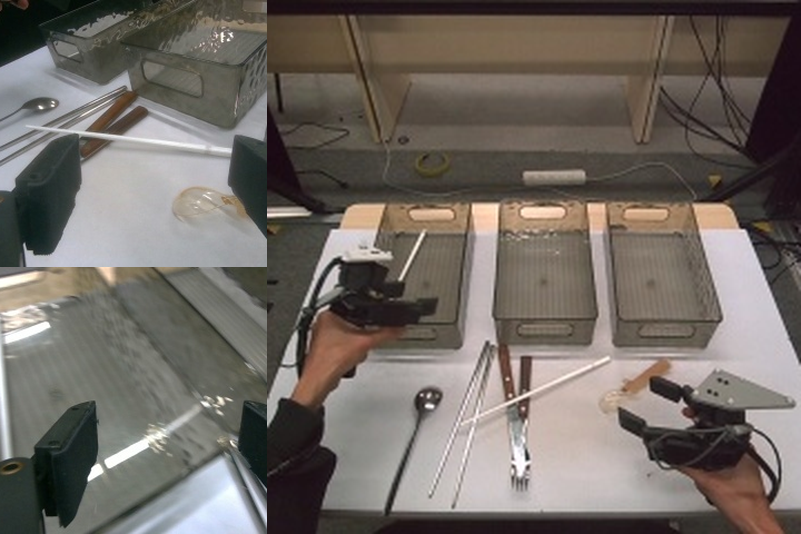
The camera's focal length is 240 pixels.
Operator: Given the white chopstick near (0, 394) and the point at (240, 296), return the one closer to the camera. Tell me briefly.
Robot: The white chopstick near (0, 394) is closer to the camera.
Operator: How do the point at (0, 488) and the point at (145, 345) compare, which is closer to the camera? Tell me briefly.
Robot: The point at (0, 488) is nearer.
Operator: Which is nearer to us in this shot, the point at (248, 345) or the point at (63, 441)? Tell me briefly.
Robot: Closer: the point at (63, 441)
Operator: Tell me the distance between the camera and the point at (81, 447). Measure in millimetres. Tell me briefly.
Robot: I'd say 80 mm.
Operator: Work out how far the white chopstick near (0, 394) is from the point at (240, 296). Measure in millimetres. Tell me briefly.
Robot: They're about 322 mm apart.
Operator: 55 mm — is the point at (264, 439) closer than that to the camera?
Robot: No.
